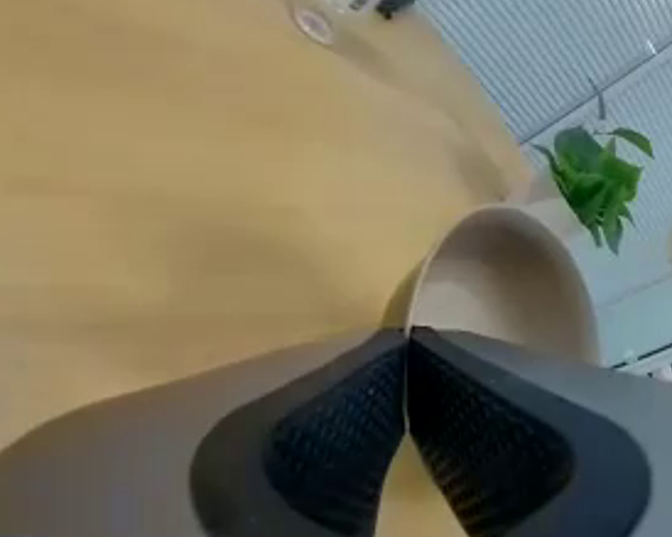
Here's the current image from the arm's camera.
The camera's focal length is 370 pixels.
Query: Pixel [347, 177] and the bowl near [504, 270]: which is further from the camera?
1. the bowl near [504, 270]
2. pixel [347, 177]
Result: 2
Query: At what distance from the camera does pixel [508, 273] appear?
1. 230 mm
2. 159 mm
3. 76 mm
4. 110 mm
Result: 2
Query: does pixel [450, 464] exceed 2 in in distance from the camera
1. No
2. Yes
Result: 2
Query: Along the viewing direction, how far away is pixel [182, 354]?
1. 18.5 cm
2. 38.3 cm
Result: 1
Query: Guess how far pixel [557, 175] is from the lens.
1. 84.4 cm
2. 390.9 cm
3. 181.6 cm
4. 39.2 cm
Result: 4
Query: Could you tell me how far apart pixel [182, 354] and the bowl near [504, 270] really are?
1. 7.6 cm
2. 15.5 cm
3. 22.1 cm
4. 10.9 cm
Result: 2
